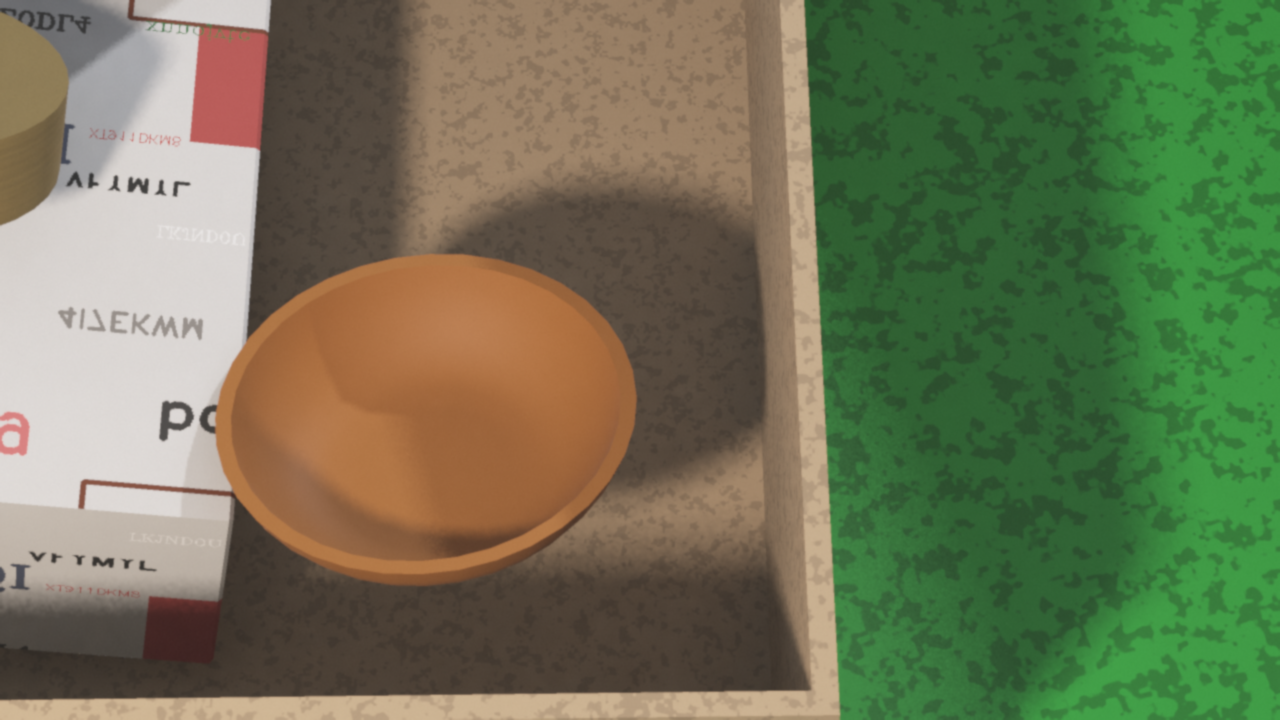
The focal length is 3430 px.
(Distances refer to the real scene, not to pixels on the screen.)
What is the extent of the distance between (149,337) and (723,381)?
0.449ft

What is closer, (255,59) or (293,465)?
(293,465)

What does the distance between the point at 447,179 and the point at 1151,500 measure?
6.70 inches

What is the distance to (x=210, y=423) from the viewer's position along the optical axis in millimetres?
651

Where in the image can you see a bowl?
(426, 418)

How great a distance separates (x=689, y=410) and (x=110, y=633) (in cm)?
13.5

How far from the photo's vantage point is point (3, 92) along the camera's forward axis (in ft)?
2.112

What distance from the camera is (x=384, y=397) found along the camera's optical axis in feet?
2.200

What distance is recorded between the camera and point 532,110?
2.534ft

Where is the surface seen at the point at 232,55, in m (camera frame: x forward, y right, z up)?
(0.699, -0.083, 0.062)

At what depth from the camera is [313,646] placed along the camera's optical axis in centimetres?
70.4

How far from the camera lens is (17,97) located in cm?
64.3

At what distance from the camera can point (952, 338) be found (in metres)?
0.746

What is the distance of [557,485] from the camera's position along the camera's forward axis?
0.652 metres

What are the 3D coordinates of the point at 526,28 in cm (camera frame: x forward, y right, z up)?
(78.4, -2.6, 7.6)

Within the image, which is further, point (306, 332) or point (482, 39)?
point (482, 39)

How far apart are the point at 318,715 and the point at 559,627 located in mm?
143

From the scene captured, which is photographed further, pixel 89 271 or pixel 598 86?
pixel 598 86
